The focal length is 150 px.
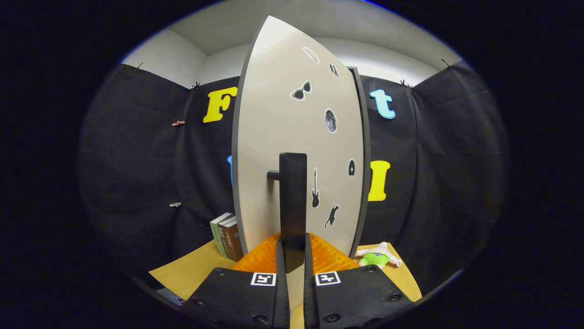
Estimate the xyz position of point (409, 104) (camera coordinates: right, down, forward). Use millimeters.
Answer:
(881, -581, 793)

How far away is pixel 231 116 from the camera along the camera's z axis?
2.793 ft

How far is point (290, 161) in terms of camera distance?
11.0cm

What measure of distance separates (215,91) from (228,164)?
0.663 m

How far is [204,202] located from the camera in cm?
91.1

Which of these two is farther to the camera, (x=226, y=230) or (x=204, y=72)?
(x=204, y=72)

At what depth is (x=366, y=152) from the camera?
30.2cm

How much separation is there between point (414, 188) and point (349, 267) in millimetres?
1123

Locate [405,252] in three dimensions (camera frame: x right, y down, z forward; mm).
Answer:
(892, 762, 779)

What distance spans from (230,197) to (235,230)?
0.375 metres

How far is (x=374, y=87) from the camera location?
836mm

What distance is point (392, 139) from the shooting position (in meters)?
0.846

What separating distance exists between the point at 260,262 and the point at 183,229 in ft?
4.125

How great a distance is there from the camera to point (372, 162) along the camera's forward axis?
87.7cm

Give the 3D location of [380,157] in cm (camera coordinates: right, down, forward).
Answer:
(56.1, -9.5, 87.0)

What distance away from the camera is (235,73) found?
0.865 metres

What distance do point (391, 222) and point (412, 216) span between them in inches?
7.23

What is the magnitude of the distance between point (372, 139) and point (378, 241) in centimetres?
87.7

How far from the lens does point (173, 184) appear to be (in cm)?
85.0

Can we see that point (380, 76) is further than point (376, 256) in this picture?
Yes

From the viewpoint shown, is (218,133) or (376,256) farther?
(218,133)
